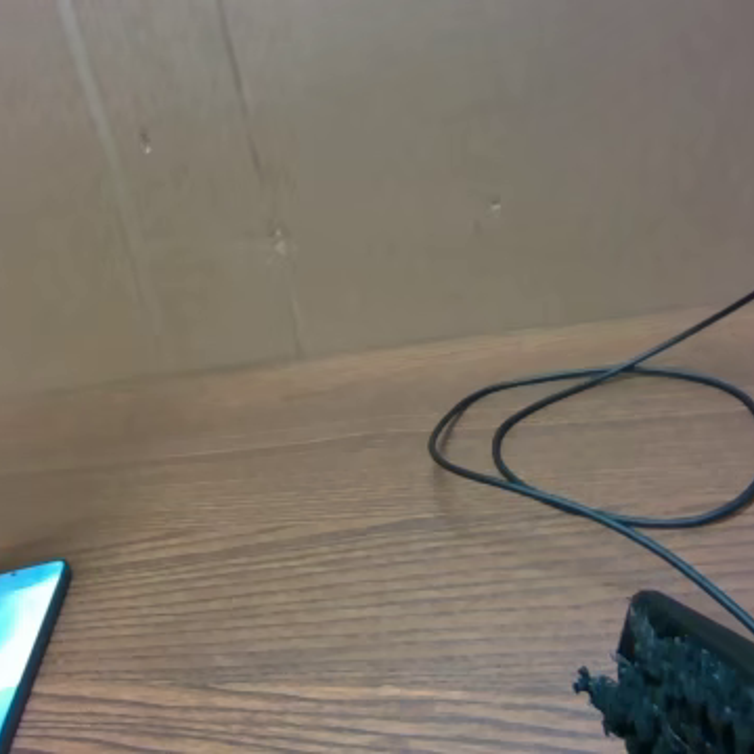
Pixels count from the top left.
If the hand keeps moving straight where it points, how far until the fingertips are level with the phone located at (13, 600)? Answer: Approximately 9.6 inches.
Is the phone located at (13, 600) left or right of the robot hand? Answer: That's left.
